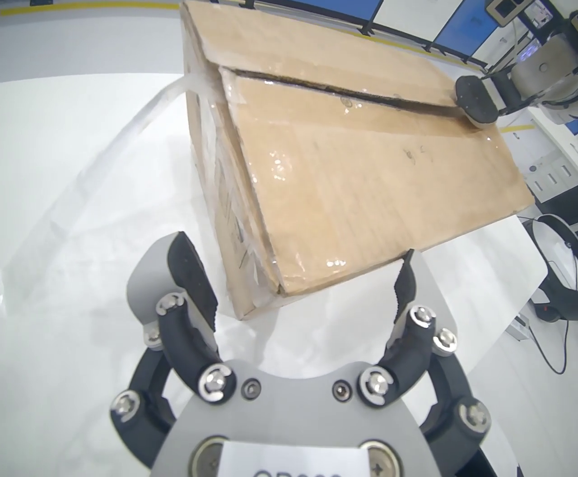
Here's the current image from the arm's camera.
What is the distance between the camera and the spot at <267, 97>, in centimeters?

Depth: 12.9 centimeters.

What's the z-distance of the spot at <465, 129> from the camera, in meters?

Estimated at 0.216 meters.

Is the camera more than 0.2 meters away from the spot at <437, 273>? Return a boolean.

True

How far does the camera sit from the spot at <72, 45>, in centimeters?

Looks like 103.2 centimeters.

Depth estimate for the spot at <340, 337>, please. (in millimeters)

Roughly 253 millimeters from the viewpoint.

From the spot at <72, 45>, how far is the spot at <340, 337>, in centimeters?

Somewhere around 191.5 centimeters.

